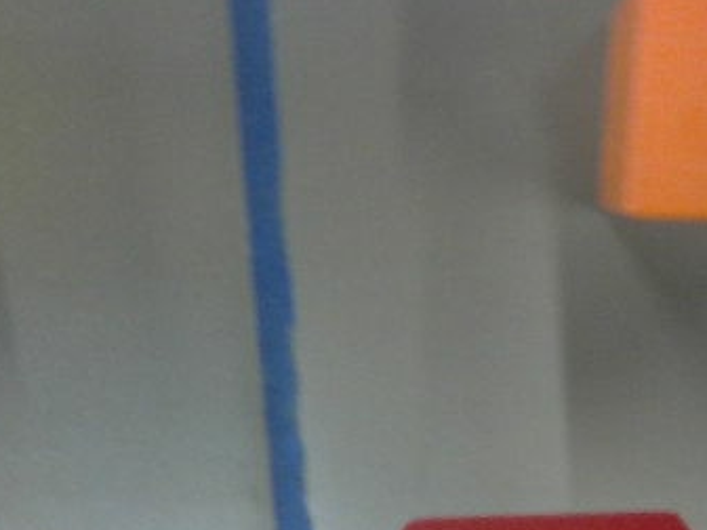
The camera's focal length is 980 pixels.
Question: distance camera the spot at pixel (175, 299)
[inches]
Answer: 10.0 in, roughly.

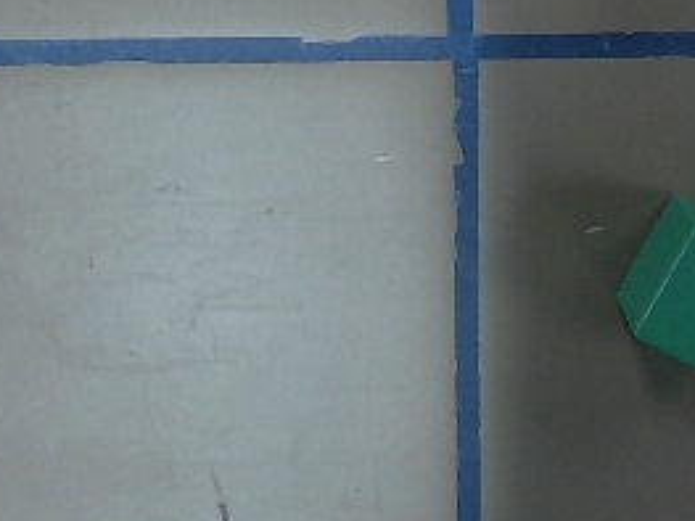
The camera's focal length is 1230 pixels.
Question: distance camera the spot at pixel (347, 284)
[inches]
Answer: 19.6 in, roughly.

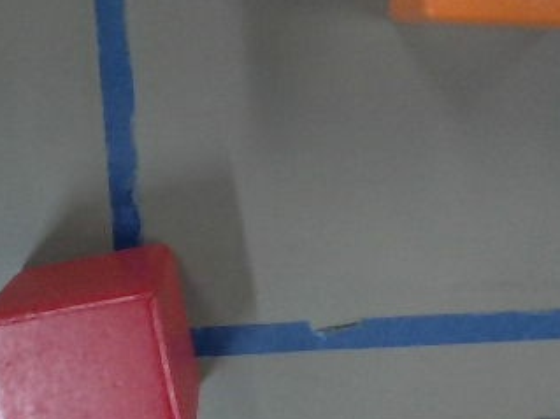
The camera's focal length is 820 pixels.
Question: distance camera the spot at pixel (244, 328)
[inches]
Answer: 10.2 in, roughly.

